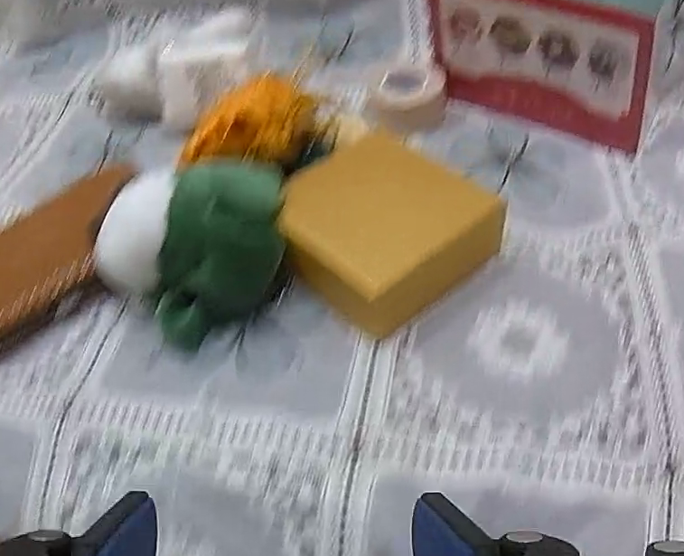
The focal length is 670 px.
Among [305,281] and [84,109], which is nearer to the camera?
[305,281]

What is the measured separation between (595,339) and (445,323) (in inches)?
2.65

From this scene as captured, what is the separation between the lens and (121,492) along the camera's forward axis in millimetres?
244

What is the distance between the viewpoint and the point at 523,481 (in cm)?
23.2

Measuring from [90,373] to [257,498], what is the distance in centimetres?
10.0

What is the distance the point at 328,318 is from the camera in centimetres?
30.4

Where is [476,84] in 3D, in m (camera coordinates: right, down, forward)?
(0.084, -0.121, 0.405)

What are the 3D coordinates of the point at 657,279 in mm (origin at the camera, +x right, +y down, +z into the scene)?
(146, -2, 290)

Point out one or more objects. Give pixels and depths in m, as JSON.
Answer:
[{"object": "tape roll", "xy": [412, 95], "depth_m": 0.391}]

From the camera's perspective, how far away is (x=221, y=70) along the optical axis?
39.3 cm

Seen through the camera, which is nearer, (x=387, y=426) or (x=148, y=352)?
(x=387, y=426)

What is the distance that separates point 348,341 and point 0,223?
226 millimetres

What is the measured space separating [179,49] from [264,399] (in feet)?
0.790

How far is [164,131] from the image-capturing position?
0.430 m

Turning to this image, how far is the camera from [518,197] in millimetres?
354

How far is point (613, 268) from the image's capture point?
0.306m

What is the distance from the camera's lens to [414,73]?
0.405m

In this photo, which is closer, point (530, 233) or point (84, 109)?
point (530, 233)
